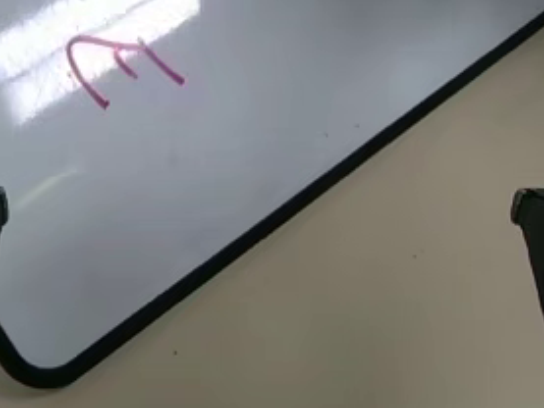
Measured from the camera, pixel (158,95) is 21.2 centimetres away.
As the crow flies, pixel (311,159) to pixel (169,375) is 7.6 centimetres.
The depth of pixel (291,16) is 23.7 centimetres.
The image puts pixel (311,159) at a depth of 23.5 centimetres.
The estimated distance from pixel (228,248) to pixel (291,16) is 7.5 centimetres.
